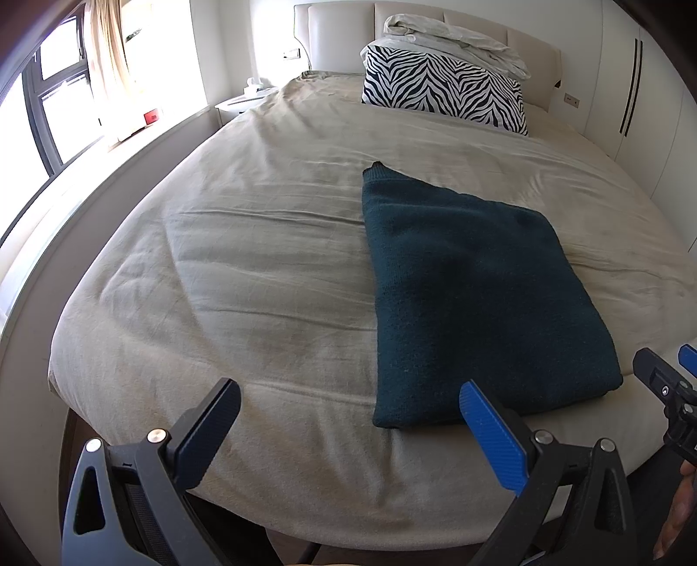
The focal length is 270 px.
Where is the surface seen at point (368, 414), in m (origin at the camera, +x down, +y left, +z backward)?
(0.074, -0.013, -0.162)

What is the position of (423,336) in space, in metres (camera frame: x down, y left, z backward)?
(0.025, -0.052, -0.180)

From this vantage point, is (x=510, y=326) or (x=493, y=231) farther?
(x=493, y=231)

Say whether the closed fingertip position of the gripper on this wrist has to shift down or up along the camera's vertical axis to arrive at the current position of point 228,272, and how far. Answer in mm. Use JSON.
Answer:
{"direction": "up", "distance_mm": 61}

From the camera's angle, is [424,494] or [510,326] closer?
[424,494]

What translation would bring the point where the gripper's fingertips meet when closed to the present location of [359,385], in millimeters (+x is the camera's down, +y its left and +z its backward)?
(22, -8, -43)

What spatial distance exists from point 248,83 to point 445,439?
8.694ft

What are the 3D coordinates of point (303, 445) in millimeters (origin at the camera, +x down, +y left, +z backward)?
(91, 28, -148)

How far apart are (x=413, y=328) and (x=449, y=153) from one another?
386 millimetres

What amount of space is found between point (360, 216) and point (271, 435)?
0.754ft

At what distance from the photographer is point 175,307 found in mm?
217

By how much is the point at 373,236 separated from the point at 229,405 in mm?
196

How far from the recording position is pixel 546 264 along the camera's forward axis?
225mm

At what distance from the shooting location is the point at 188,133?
1.243m

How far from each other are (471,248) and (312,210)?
0.172 meters

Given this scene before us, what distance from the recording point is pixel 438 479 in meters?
0.132

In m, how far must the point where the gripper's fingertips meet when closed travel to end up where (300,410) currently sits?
0.058

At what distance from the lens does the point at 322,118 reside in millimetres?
553

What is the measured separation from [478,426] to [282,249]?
0.220 m

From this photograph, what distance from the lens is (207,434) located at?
0.239 feet

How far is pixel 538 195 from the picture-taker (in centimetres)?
33.5

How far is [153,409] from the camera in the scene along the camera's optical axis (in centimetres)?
15.7

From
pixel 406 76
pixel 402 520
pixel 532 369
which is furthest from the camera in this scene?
pixel 406 76

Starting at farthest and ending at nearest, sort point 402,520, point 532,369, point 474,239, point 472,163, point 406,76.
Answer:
point 406,76 → point 472,163 → point 474,239 → point 532,369 → point 402,520

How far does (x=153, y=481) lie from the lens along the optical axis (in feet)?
0.136

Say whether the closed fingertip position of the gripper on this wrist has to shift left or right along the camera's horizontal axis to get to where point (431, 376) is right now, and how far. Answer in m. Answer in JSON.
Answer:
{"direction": "right", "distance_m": 0.054}

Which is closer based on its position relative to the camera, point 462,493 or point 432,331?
point 462,493
